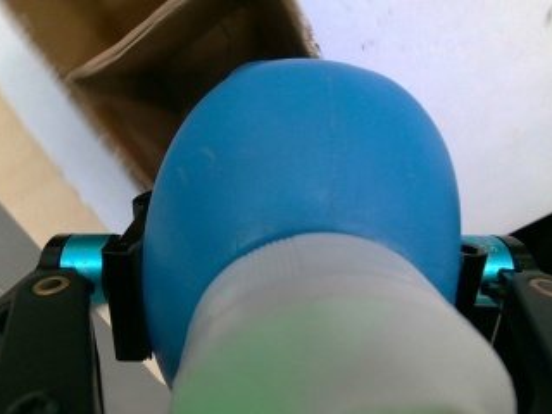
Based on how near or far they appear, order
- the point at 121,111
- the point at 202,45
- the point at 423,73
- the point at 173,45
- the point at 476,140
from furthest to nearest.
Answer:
the point at 476,140, the point at 423,73, the point at 202,45, the point at 173,45, the point at 121,111

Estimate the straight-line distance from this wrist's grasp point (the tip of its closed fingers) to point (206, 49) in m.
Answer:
0.24

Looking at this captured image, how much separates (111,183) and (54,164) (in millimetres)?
55

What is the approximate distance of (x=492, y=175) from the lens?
13.92 inches

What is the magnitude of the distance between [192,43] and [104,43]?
3.20 inches

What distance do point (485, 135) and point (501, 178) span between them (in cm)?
4.5

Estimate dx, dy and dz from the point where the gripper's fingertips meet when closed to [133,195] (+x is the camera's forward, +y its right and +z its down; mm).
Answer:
(229, -134, -18)

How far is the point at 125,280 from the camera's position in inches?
3.68

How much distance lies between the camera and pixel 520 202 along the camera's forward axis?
364mm

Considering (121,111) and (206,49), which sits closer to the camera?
(121,111)

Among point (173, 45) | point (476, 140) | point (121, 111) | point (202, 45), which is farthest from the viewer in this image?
point (476, 140)

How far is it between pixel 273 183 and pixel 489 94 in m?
0.32

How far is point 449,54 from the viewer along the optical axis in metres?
0.32

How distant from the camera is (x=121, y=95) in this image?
20.0cm

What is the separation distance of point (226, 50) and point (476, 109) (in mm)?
217

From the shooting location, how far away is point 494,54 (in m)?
0.32

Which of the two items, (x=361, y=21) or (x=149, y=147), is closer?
(x=149, y=147)

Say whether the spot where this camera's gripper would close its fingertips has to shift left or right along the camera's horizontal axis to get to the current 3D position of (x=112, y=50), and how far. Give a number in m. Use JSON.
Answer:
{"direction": "left", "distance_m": 0.066}

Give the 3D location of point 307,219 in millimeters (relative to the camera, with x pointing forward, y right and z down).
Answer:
(79, 6, 3)

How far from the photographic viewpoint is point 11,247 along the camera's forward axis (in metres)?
0.99

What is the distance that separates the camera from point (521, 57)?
1.055 ft

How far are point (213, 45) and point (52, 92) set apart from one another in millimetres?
147

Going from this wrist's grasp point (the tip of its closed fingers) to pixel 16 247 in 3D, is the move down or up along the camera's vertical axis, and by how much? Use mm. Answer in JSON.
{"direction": "down", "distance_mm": 107}

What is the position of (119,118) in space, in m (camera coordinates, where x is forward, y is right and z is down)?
(0.181, -0.078, -0.045)

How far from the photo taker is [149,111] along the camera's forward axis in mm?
234

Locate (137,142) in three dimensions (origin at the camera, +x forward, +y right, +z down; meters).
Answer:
(0.186, -0.071, -0.033)

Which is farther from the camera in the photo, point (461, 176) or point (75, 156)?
point (461, 176)
